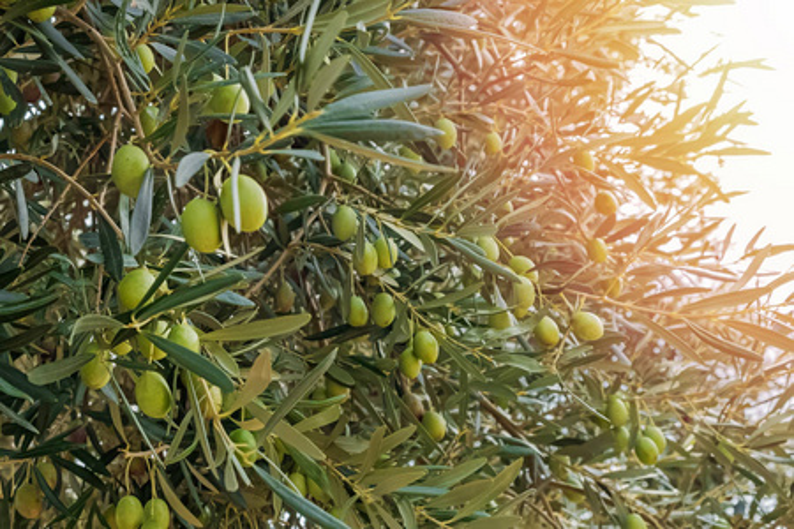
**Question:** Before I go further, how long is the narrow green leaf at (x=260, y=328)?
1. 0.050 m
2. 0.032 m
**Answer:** 1

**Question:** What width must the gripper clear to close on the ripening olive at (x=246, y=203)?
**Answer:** 0.019 m

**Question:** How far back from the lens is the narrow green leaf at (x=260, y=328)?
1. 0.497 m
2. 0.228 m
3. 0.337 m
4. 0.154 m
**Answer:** 1

